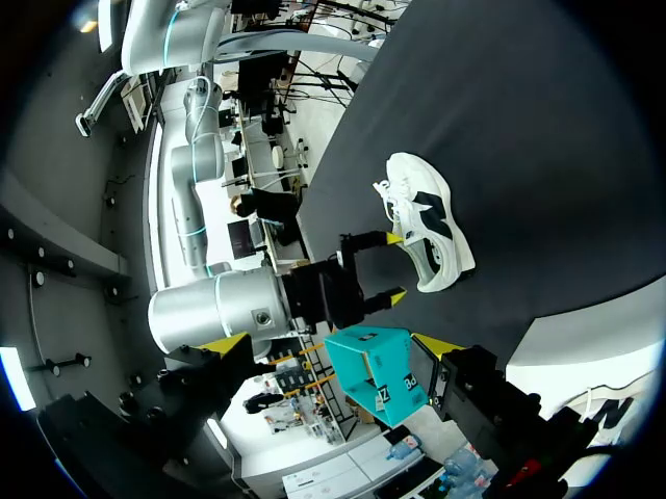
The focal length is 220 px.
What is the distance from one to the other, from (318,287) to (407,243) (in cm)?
20.0

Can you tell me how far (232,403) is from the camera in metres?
2.643

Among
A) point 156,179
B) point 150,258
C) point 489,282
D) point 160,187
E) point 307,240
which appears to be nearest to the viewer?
point 489,282

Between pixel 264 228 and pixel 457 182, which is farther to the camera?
pixel 264 228

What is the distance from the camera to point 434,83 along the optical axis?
0.294 metres

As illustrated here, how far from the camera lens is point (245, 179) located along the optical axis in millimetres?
3260

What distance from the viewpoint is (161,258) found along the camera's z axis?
280.2 centimetres

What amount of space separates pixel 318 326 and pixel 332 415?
1.465m

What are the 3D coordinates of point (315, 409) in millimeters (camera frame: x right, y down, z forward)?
(-229, 2293, 2678)

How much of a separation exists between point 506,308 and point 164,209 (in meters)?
4.291

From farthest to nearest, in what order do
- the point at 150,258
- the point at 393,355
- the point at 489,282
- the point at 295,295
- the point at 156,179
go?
1. the point at 156,179
2. the point at 150,258
3. the point at 393,355
4. the point at 489,282
5. the point at 295,295

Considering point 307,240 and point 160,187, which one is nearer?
point 307,240

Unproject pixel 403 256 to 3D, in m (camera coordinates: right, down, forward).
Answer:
(0.187, 0.004, 0.550)

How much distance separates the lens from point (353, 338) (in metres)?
0.730

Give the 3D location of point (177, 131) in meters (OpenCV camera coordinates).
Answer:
(-3.329, -2.674, 3.319)

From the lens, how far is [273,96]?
2752 millimetres

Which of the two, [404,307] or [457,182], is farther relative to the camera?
[404,307]

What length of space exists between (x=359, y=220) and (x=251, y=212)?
196.7 cm

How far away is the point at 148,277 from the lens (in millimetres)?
2374

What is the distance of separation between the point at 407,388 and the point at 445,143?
0.646 m

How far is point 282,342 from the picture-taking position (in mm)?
2660

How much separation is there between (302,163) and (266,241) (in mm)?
1218

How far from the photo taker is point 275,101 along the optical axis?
2.948m
